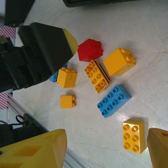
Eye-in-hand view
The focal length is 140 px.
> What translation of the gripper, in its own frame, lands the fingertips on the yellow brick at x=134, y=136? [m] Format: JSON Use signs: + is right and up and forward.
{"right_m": 0.046, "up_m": -0.100, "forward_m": 0.094}
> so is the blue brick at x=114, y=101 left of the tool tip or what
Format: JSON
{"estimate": false}
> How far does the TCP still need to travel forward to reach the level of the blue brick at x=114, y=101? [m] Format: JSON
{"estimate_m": 0.136}
